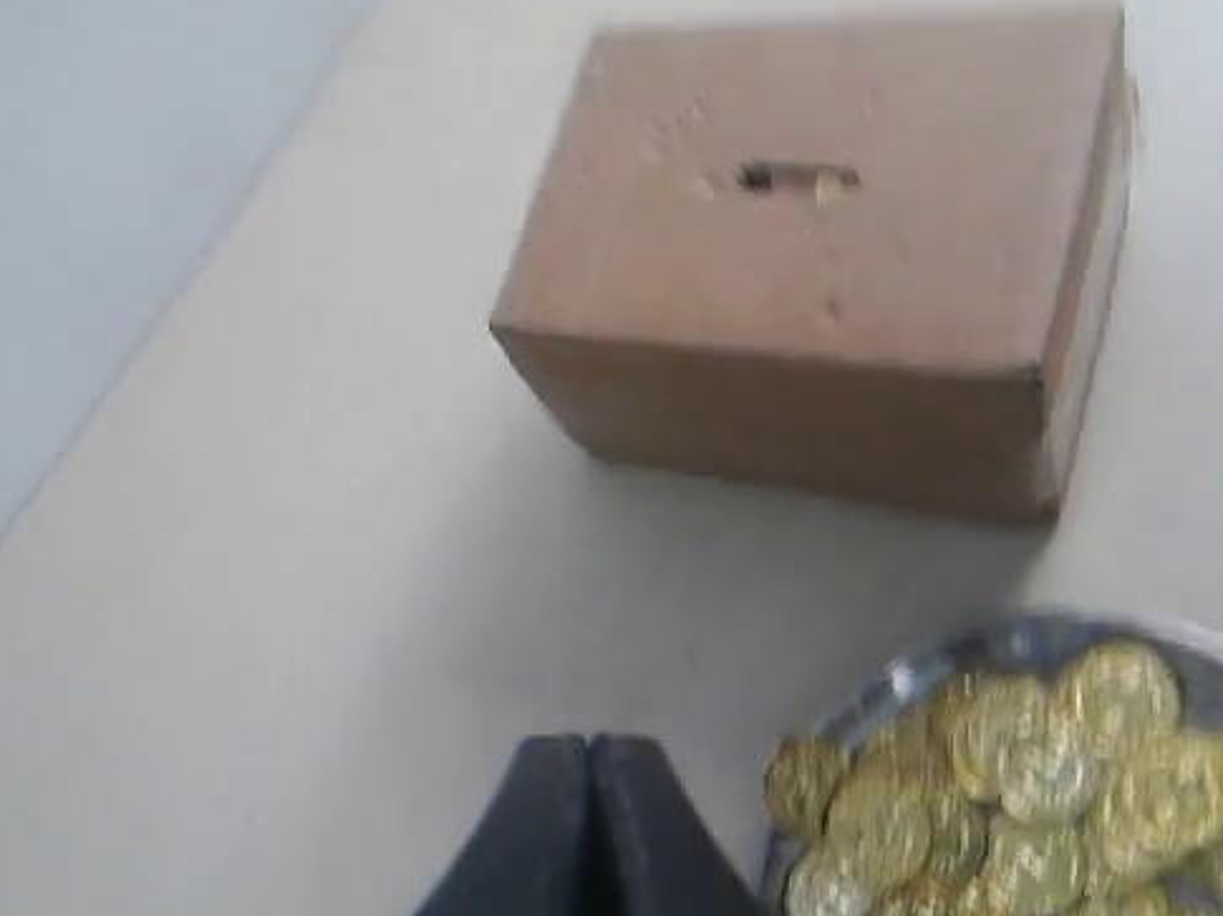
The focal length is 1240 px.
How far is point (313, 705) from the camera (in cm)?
54.4
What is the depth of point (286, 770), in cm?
53.5
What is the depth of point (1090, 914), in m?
0.392
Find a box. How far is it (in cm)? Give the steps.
Location: (820, 248)
Edge pixels: (773, 483), (848, 20)
Size in the image = √((848 - 773)² + (483 - 20)²) = 469 px
Actual size ≈ 16.9 cm
Depth = focal length · actual size / size in the image = 1240 · 16.9 / 469 = 44.7 cm
